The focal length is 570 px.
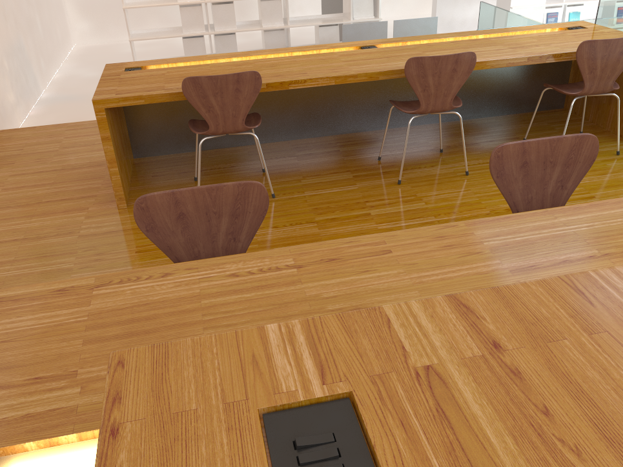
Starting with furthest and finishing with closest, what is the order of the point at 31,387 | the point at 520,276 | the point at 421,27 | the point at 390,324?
the point at 421,27
the point at 520,276
the point at 31,387
the point at 390,324

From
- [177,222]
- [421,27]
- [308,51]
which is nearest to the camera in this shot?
[177,222]

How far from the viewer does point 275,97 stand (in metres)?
3.73

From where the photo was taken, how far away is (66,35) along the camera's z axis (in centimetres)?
936

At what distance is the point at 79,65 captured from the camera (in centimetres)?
862

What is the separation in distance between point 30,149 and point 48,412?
4361 mm

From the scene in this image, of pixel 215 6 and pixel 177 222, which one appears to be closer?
pixel 177 222

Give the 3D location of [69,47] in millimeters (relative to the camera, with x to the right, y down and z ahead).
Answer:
(-4005, -3081, 9479)

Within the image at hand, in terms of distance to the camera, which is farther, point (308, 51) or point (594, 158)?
point (308, 51)

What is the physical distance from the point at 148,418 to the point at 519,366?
365 millimetres

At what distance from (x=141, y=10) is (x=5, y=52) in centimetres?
425

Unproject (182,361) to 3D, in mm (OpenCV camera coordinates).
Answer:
(-135, 134, 598)

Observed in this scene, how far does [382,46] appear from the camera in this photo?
11.8 ft

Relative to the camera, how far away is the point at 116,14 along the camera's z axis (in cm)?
984

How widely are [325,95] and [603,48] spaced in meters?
1.64

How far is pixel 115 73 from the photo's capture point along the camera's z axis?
10.6 ft

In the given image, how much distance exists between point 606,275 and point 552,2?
751 centimetres

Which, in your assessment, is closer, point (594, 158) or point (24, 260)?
point (594, 158)

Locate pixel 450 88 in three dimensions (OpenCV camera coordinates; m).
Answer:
(0.74, -0.77, 3.03)

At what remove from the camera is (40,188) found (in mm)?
3379

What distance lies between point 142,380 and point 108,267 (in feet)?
7.06

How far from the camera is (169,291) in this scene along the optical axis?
1.36 metres

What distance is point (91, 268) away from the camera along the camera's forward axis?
259 centimetres
